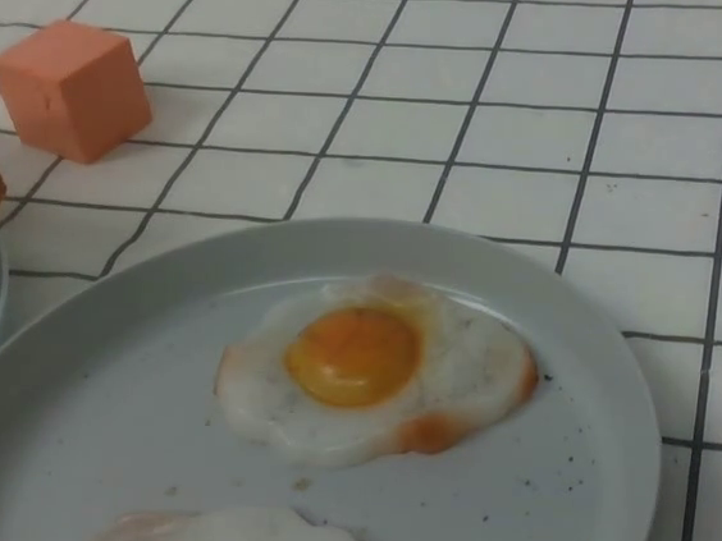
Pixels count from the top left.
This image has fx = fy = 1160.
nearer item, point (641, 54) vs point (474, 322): Point (474, 322)
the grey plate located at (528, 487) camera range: 29 cm
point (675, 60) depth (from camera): 44 cm
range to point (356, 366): 32 cm
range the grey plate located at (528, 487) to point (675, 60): 22 cm
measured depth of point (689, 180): 38 cm
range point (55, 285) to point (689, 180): 21 cm
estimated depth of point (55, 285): 38 cm
